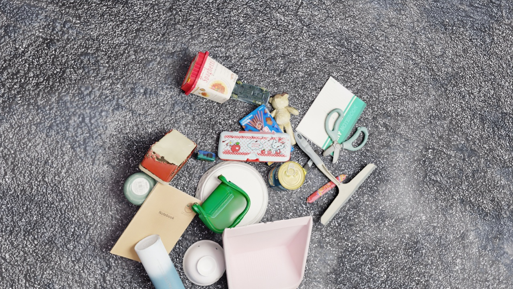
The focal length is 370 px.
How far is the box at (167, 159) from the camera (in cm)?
92.9
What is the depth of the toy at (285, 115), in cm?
107.5
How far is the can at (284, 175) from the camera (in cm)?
101.8
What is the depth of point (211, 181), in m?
0.990
